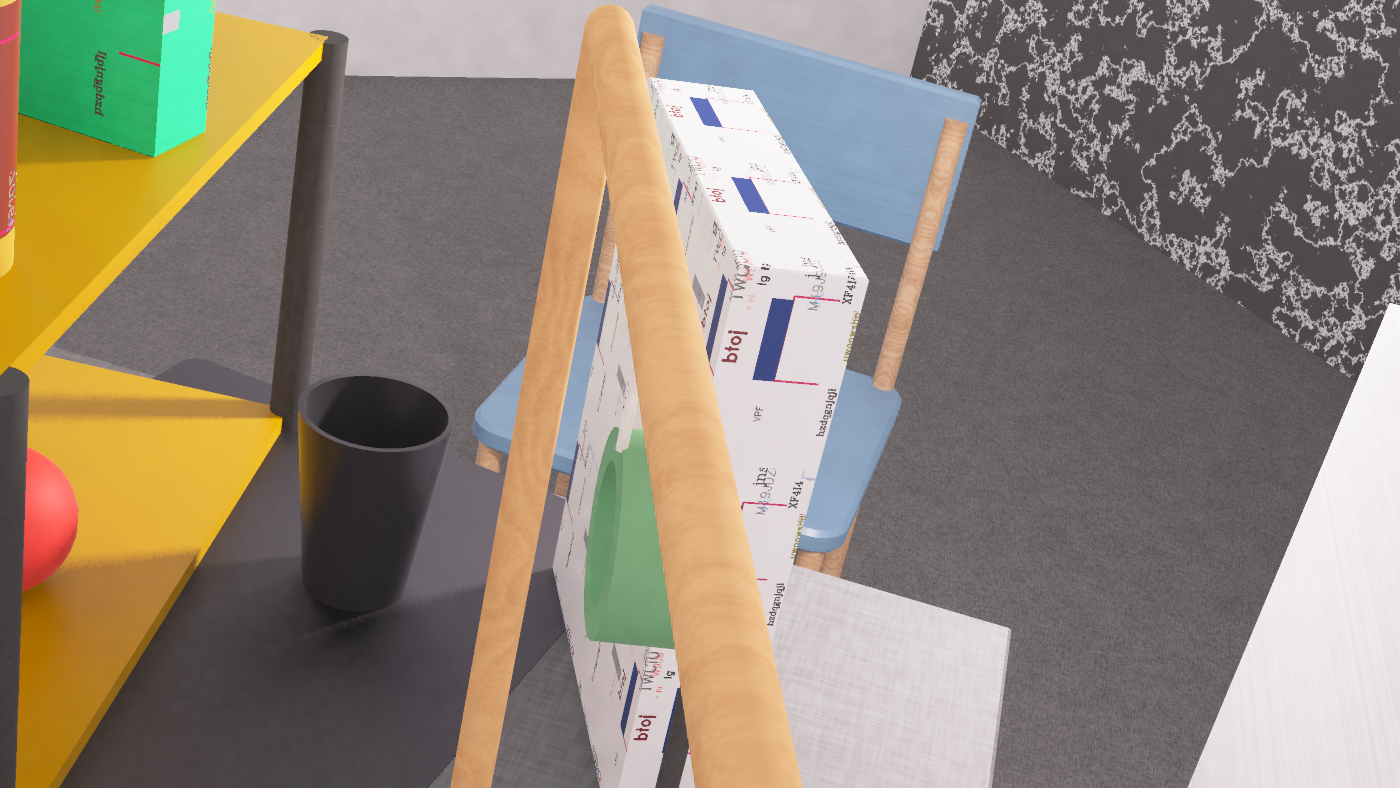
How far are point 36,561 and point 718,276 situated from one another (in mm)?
340

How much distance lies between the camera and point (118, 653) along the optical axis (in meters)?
0.809

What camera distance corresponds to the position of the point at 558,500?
1.011 metres

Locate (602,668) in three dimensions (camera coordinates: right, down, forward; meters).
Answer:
(-0.044, 0.123, 0.822)

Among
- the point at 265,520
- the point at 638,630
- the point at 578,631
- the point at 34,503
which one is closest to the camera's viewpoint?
the point at 638,630

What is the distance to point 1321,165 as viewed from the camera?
388.0cm

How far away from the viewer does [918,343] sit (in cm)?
357.6

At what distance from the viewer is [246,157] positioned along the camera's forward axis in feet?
12.183

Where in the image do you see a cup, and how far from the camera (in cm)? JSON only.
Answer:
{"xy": [366, 486], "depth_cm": 84.2}

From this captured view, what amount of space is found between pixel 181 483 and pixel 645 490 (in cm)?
60.7

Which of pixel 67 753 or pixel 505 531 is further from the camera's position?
pixel 67 753

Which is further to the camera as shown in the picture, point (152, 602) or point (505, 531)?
point (152, 602)

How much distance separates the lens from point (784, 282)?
2.195ft

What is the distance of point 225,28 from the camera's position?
0.901 m

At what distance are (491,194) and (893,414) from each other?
67.97 inches

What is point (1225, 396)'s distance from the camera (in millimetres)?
3648

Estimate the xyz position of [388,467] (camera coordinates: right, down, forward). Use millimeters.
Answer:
(-142, 34, 838)

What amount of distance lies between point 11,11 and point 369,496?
0.313m
